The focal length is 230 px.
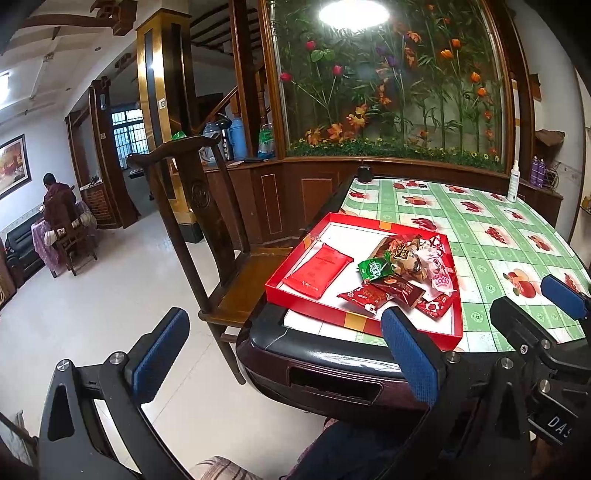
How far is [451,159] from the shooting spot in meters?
1.203

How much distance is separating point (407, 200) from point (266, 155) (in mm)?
1259

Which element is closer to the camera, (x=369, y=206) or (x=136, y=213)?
(x=369, y=206)

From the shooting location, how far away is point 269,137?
157.0 cm

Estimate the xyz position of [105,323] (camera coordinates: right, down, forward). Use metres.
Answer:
(-1.349, 0.609, 1.243)

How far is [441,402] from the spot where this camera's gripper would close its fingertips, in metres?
0.101

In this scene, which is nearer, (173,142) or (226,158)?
(173,142)

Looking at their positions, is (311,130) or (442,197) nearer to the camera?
(442,197)

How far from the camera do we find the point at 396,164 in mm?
1336

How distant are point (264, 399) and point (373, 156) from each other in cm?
158.2

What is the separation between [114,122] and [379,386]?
18.968 feet

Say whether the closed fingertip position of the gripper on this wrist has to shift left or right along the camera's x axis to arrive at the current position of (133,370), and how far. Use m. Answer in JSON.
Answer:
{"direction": "left", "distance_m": 0.051}

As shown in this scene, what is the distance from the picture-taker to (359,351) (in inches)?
8.70

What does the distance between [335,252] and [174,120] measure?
6.854 ft

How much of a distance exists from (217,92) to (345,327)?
17.939 feet

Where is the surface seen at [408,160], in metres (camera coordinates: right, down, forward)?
(0.836, -0.552, 1.297)

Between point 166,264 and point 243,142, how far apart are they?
1293mm

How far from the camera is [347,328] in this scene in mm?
262

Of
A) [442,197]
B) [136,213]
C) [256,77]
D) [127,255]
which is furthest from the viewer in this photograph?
[136,213]

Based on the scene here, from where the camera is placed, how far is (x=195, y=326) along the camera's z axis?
123.4cm

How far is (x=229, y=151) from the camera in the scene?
1771mm

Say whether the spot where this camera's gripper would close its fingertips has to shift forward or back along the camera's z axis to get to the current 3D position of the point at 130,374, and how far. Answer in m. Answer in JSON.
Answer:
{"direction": "back", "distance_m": 0.076}

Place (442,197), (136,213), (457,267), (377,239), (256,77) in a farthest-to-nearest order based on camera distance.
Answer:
(136,213)
(256,77)
(442,197)
(377,239)
(457,267)

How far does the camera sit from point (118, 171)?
2.744 meters

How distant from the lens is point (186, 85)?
1714 millimetres

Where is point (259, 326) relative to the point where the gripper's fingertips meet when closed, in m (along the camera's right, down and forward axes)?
(-0.031, 0.072, 0.145)

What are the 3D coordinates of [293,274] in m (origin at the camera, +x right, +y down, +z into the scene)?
(0.014, 0.047, 0.332)
